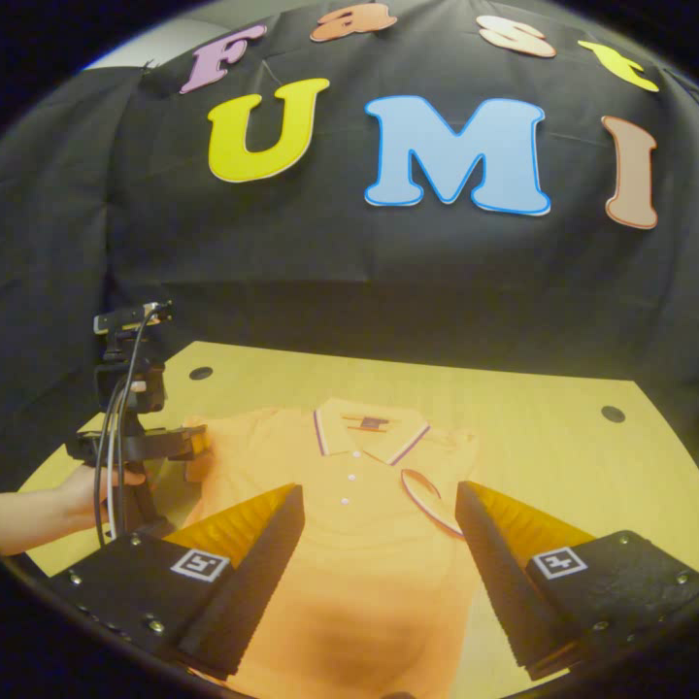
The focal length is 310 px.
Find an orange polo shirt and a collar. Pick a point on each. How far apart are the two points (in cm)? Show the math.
Orange polo shirt: pixel (359, 556), depth ≈ 24.5 cm
Collar: pixel (411, 425), depth ≈ 43.1 cm
Difference across the image ≈ 12.9 cm
Depth difference = 43.1 - 24.5 = 18.6 cm
Distance = √(difference across the image² + depth difference²) = √(12.9² + 18.6²) = 22.6 cm
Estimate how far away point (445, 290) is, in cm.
55.8
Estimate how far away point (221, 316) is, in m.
0.659
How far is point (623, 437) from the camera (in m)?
0.383
